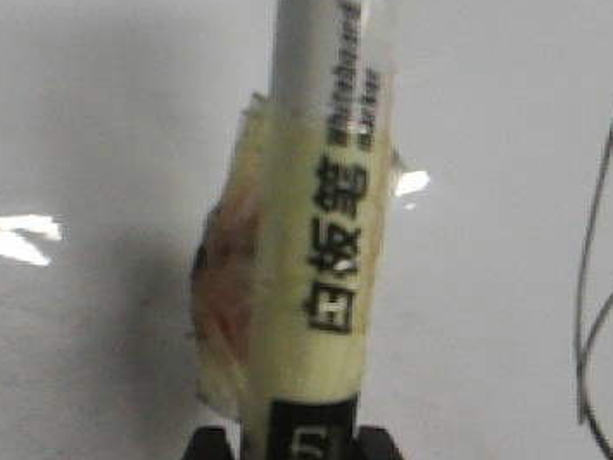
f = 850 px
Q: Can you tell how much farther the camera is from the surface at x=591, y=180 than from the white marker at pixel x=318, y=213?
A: The depth of the surface at x=591, y=180 minus the depth of the white marker at pixel x=318, y=213 comes out to 9.8 cm.
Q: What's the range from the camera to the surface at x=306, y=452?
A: In this image, the depth of the surface at x=306, y=452 is roughly 9.2 cm.
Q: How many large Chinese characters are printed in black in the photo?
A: Three characters
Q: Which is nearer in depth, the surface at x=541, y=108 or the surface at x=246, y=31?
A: Between the surface at x=541, y=108 and the surface at x=246, y=31, the one more in the foreground is the surface at x=246, y=31.
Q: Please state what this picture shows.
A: The picture shows a close view of a whiteboard marker in front of a partly hidden, yellowish and reddish object on a pale, glossy surface.
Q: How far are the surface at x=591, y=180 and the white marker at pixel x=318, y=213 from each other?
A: The estimated distance from the white marker at pixel x=318, y=213 to the surface at x=591, y=180 is 11.6 cm.
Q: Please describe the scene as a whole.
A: A whiteboard marker with black printed lettering stands out in the foreground, partly covering an irregular yellowish object with a reddish area. The background is a pale grey, shiny surface with bright reflections. Thin dark strands resembling wire or cord are visible along the right edge, and dark shapes appear at the bottom.
